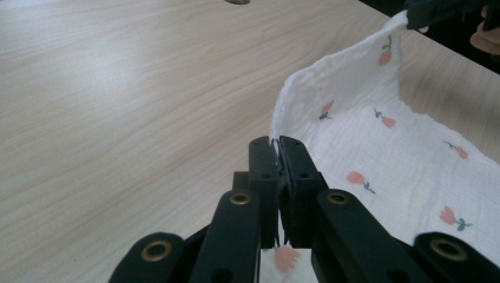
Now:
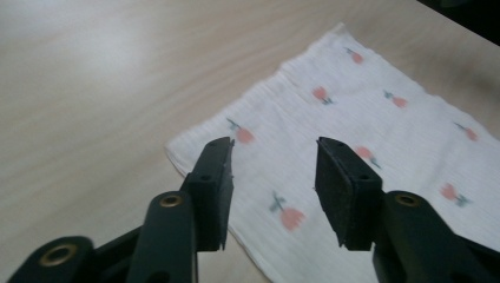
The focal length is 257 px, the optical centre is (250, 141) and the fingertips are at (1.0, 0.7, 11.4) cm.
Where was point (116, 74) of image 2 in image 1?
[101, 96]
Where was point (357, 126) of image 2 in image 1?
[349, 150]
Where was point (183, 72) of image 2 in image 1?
[171, 94]
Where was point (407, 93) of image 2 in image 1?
[395, 112]
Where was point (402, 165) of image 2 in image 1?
[397, 189]
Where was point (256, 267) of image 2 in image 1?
out of view
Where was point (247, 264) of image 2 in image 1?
out of view
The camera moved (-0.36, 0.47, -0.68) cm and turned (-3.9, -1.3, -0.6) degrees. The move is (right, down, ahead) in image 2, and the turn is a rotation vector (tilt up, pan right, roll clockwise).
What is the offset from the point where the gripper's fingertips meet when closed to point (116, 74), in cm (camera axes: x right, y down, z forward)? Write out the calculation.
Match in image 1: (101, 96)
Lens distortion: small
Corrected for the turn = (101, 96) rotated by (3.9, 1.3, 0.6) degrees = (107, 77)
Disparity in x = 107 − 116 = -9 px, too small to triangulate
Depth by eye ≈ 22.6 cm
Right of the camera = (x − centre x) × depth ÷ focal length = (116 − 250) × 22.6 ÷ 257 = -11.8 cm
Down from the camera = (y − centre y) × depth ÷ focal length = (74 − 141) × 22.6 ÷ 257 = -5.9 cm
From the fingertips = (right, down, depth) − fingertips = (-11.8, -5.9, 22.6) − (1.0, 0.7, 11.4) = (-12.8, -6.6, 11.2) cm
Between the fingers? no
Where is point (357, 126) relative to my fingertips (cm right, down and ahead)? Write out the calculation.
Match in image 1: (349, 150)
Lens distortion: small
Corrected for the turn = (349, 150) rotated by (3.9, 1.3, 0.6) degrees = (356, 134)
Disparity in y = 134 − 126 = 8 px, too small to triangulate
Depth by eye ≈ 24.8 cm
Right of the camera ≈ 10.5 cm
Down from the camera ≈ -1.5 cm
From the fingertips = (right, down, depth) − fingertips = (10.5, -1.5, 24.8) − (1.0, 0.7, 11.4) = (9.5, -2.2, 13.4) cm
Between the fingers? no
